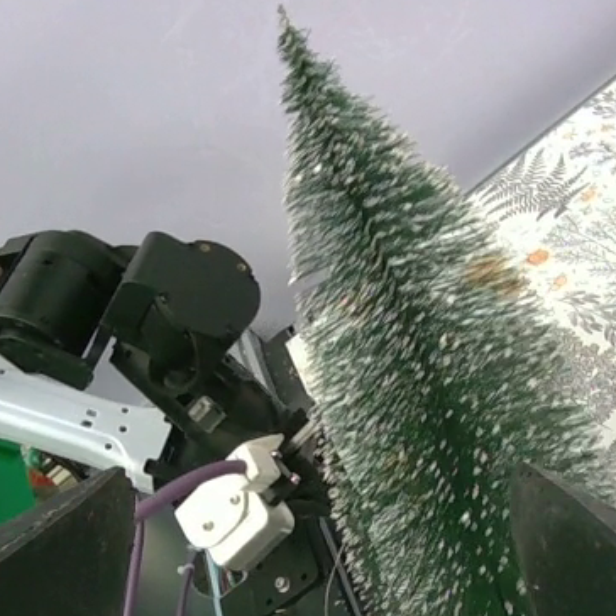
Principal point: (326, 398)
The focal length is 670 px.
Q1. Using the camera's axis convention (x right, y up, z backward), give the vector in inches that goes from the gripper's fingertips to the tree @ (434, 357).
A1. 1.5, 1.3, -2.7

